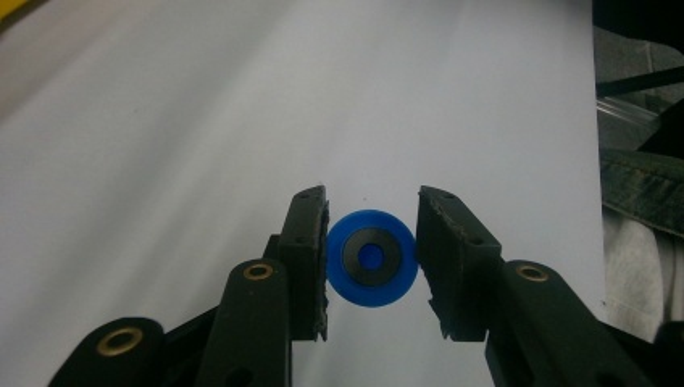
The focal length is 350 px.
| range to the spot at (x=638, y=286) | 250 millimeters |
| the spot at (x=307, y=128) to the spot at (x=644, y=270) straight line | 266 millimeters |
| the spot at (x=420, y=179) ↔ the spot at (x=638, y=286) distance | 195 millimeters |
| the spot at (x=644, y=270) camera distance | 256 millimeters |
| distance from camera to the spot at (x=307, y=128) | 196 millimeters |
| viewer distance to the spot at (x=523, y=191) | 200 millimeters |
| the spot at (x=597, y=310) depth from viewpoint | 173 millimeters |
